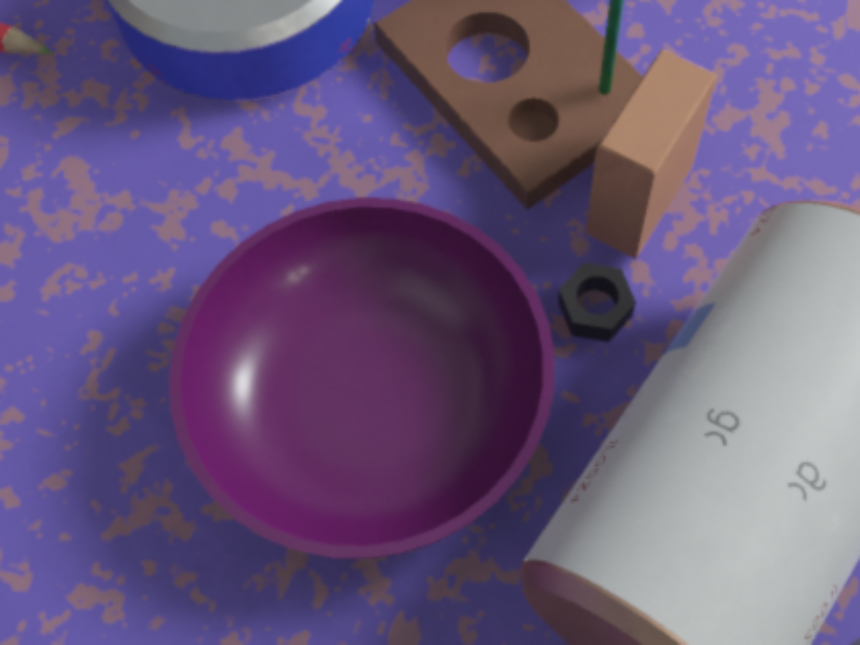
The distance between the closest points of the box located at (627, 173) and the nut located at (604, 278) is 0.9 cm.
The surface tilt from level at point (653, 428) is 45°.
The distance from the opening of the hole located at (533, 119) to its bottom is 0.8 cm.
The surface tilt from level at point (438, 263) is 49°.
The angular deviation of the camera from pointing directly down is 24°.
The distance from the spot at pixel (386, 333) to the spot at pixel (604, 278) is 6.5 cm.
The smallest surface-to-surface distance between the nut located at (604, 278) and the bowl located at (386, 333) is 1.5 cm.
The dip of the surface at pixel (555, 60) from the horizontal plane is 0°.
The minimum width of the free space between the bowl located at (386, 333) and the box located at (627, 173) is 3.1 cm.
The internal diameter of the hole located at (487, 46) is 2.7 cm.
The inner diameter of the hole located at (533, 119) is 1.6 cm.
